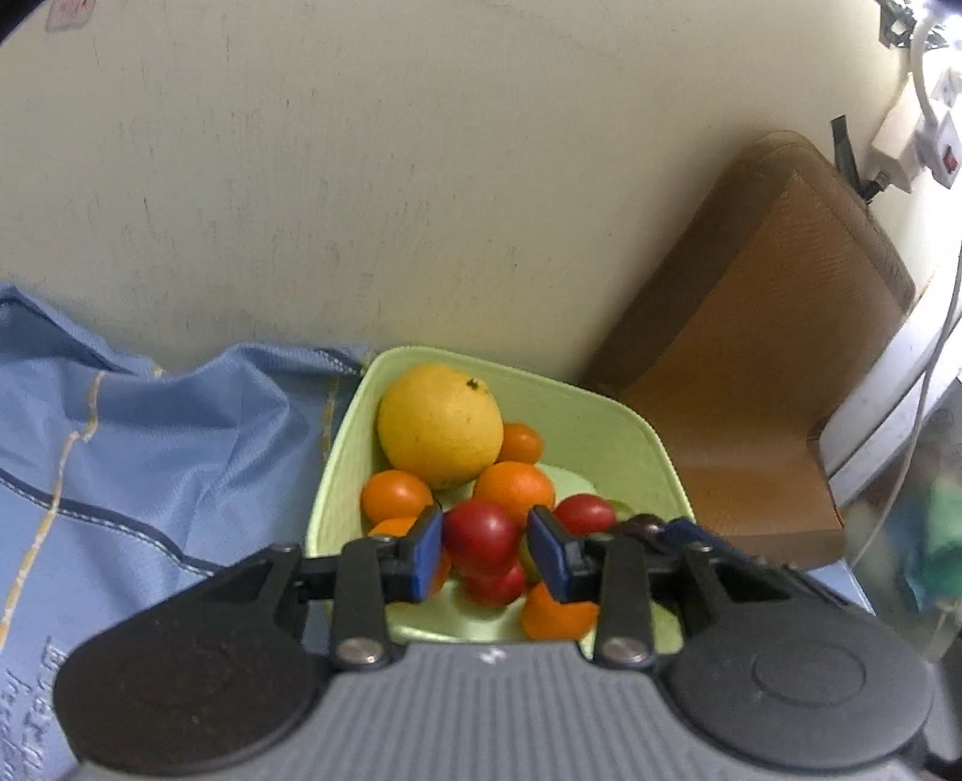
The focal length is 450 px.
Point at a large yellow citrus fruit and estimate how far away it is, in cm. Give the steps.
Location: (440, 425)
Edge pixels: (381, 398), (498, 454)
Span in pixels = √((498 - 381)² + (454 - 398)²) = 130 px
Real span ≈ 6.4 cm
Distance = focal length · real span / span in pixels = 450 · 6.4 / 130 = 22.2 cm
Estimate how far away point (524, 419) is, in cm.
27.1
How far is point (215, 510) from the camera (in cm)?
17.3
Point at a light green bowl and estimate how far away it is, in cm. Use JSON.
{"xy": [637, 439], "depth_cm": 26.1}
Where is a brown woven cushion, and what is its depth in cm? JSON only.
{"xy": [769, 361], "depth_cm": 29.5}
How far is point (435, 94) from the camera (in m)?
0.156
